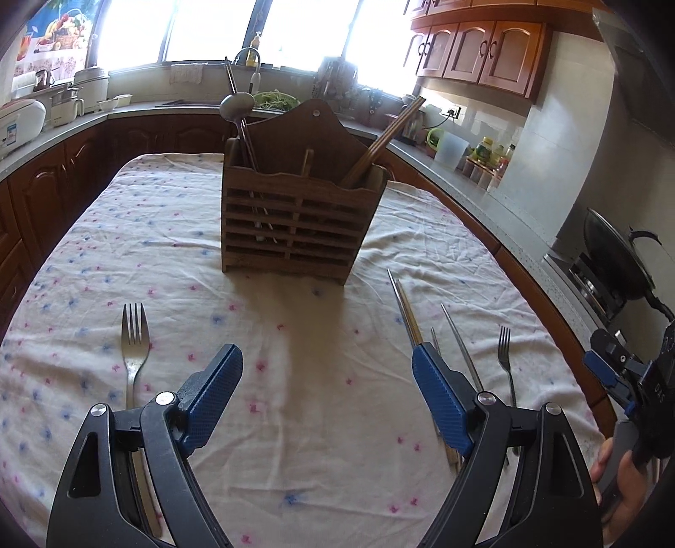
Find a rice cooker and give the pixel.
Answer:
[17, 122]

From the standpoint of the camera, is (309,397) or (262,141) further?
(262,141)

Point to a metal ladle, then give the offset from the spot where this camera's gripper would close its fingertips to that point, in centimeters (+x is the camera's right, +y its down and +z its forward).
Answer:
[236, 106], offset (-8.3, -19.6, 6.7)

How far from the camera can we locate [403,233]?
44.5 centimetres

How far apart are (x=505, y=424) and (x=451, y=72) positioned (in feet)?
5.050

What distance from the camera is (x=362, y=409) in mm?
191

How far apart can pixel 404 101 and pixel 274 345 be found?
6.711ft

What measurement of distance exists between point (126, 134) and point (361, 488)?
1524 millimetres

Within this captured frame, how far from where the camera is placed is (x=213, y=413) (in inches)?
3.03

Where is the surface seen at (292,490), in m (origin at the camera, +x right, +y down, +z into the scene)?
(-0.021, 0.143, 0.129)

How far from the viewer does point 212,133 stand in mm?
1027

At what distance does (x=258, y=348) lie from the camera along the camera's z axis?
0.211m

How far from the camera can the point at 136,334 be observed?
0.582 ft

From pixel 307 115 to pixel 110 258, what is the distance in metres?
0.275

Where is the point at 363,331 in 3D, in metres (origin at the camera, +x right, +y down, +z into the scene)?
(0.039, 0.055, 0.257)

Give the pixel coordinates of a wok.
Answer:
(620,261)

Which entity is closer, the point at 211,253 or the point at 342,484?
the point at 342,484

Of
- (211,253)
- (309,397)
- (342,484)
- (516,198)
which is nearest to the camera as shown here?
(342,484)

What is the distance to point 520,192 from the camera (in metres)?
0.737

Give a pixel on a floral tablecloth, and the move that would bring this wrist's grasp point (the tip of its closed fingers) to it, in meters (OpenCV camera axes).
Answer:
(317,422), offset (-0.006, 0.075, 0.044)

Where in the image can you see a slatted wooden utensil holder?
[295,219]

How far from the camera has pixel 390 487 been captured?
141mm

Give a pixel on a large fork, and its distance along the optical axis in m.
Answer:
[134,350], 0.169 m
